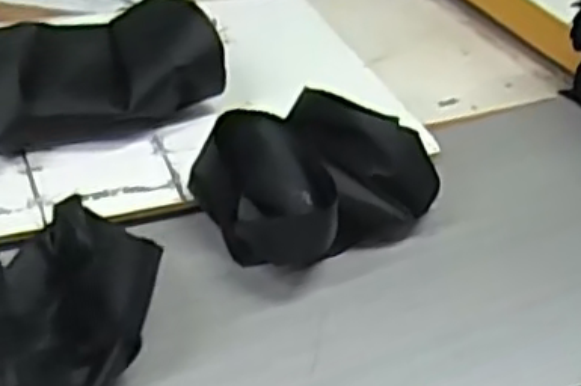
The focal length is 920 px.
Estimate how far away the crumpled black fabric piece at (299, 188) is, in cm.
73.9
